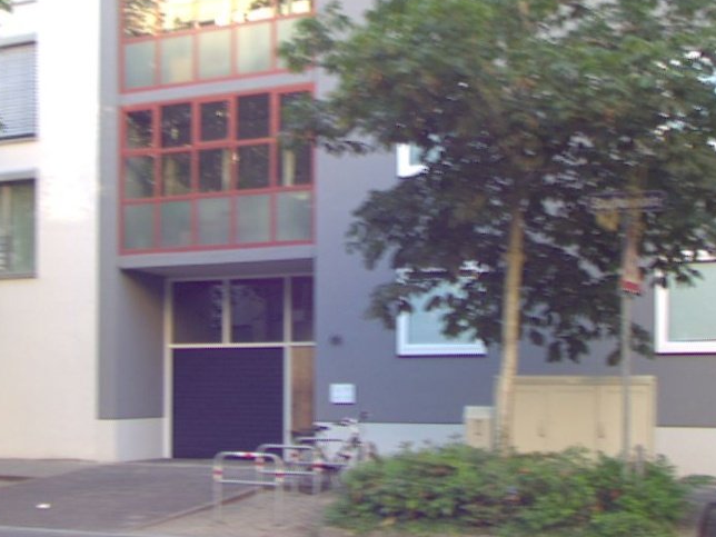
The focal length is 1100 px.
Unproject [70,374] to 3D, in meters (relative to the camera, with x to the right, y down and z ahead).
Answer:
(-5.53, 1.94, 20.74)

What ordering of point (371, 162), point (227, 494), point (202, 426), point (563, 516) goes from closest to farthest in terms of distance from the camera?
1. point (563, 516)
2. point (227, 494)
3. point (371, 162)
4. point (202, 426)

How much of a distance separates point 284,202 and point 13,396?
6665mm

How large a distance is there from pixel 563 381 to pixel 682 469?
5.93 ft

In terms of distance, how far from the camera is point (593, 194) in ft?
37.8

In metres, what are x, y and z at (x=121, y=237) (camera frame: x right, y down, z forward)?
(-4.49, -0.58, 20.71)

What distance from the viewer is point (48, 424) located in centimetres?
2082

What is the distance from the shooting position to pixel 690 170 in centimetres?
1194

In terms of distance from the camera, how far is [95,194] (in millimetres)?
20922

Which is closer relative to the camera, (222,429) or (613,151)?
(613,151)

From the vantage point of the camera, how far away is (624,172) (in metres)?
12.5

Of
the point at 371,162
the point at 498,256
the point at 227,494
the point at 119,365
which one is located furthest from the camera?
the point at 119,365

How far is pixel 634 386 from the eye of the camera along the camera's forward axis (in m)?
14.1

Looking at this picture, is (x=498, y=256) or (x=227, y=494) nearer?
(x=498, y=256)

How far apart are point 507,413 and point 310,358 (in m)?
7.28

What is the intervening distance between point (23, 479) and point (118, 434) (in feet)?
10.9

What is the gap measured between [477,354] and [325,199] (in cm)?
371

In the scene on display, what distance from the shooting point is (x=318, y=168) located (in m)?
19.4

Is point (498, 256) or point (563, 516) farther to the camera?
point (498, 256)

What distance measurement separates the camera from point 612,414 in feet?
46.5

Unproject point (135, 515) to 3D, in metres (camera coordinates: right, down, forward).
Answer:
(-2.84, 3.00, 13.61)

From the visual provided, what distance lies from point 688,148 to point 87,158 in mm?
13038

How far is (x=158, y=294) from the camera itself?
71.9ft
